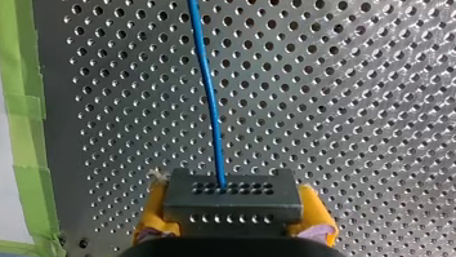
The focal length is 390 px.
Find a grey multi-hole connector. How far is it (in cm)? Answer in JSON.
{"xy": [250, 208], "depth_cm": 12.5}
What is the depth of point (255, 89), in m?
0.39
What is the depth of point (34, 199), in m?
0.47
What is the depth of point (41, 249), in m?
0.52
